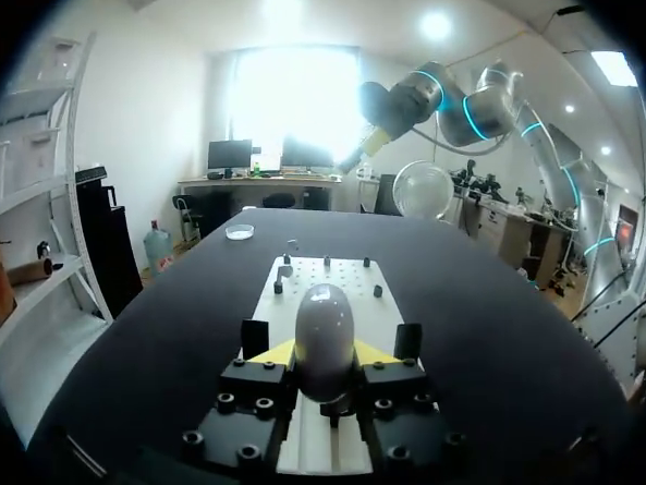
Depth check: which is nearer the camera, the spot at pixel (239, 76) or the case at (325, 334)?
The case at (325, 334).
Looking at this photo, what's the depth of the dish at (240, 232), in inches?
18.9in.
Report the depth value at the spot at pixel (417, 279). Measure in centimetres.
32.2cm.
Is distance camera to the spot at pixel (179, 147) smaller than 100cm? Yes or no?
No.
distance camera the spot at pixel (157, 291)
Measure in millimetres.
252mm.
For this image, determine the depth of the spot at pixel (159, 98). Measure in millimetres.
1486mm.
